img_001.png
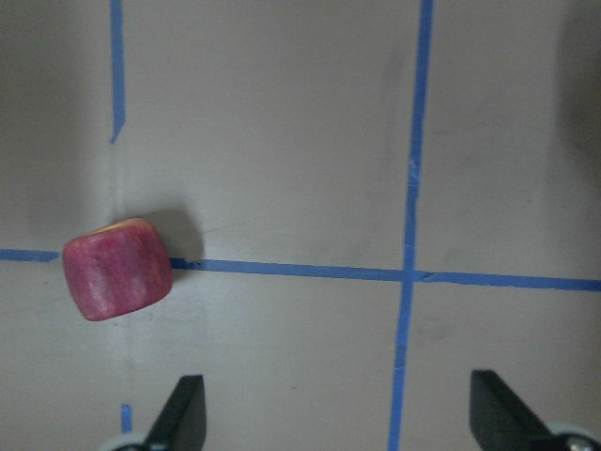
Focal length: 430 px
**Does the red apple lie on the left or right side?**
Left.

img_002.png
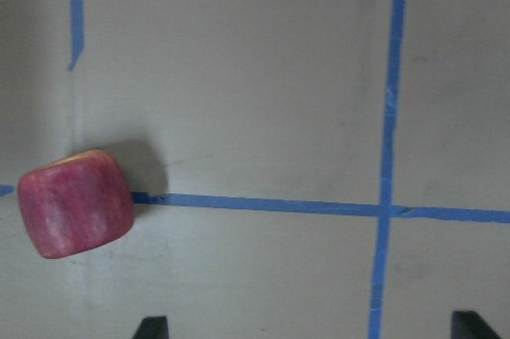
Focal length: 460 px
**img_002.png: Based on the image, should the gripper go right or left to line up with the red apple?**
Left.

